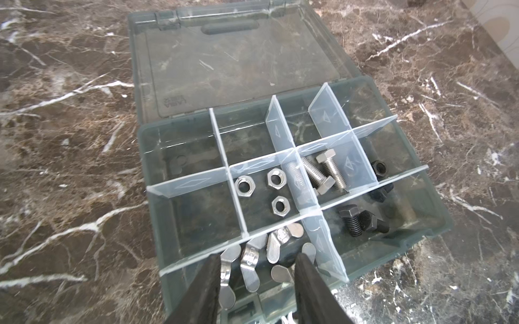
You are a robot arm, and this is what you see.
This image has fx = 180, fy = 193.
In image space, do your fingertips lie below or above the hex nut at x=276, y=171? In the image, the fingertips are below the hex nut at x=276, y=171.
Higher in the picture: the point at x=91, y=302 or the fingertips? In the picture, the fingertips appear higher than the point at x=91, y=302.
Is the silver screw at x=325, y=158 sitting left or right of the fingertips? My answer: right.
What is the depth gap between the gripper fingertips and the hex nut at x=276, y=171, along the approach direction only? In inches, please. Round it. 5 in in the pointing direction.
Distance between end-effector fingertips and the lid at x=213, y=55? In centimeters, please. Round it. It measures 29 cm.
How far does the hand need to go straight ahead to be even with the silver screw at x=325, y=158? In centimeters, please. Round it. The silver screw at x=325, y=158 is 15 cm ahead.
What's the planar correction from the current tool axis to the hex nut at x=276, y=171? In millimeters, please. Move the gripper 26 mm to the right and 26 mm down.
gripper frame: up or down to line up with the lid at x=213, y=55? To aim directly at the lid at x=213, y=55, the end effector must shift, in its own frame, up.
